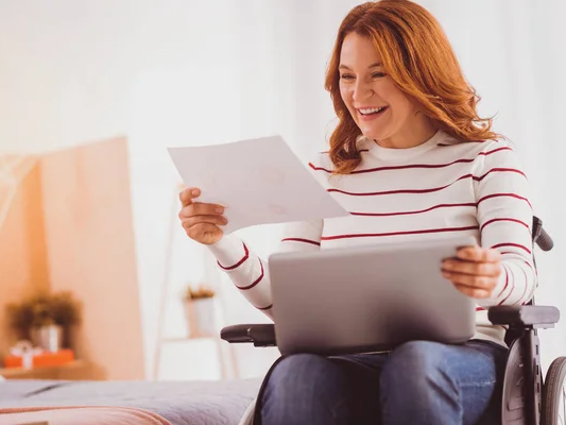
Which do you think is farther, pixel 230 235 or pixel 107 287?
pixel 107 287

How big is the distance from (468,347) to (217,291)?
9.17 feet

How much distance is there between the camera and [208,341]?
439 cm

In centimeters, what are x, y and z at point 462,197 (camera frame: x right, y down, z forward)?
(33, -3, 174)

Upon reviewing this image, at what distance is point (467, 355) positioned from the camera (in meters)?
1.44

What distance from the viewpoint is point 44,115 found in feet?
14.2

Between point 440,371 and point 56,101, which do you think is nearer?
point 440,371

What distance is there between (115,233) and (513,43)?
1.90 m

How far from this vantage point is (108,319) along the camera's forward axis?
13.8 ft

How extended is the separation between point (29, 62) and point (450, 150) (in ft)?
9.73

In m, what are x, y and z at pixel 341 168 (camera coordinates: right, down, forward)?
(0.12, -0.09, 1.89)

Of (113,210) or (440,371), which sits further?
(113,210)

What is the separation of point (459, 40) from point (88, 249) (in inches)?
75.0

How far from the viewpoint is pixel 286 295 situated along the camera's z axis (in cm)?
140

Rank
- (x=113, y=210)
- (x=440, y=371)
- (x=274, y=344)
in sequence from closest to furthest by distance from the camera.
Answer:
(x=440, y=371) < (x=274, y=344) < (x=113, y=210)

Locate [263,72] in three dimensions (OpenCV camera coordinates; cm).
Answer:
(-9, -63, 421)

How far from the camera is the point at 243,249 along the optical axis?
1.75 m

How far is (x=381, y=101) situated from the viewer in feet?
5.93

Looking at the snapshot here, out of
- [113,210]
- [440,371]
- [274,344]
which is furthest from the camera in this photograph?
[113,210]

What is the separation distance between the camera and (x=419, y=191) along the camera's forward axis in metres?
1.77

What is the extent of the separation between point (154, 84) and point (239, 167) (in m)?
3.05

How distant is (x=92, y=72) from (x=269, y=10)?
89 cm

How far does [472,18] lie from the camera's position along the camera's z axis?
11.1 feet
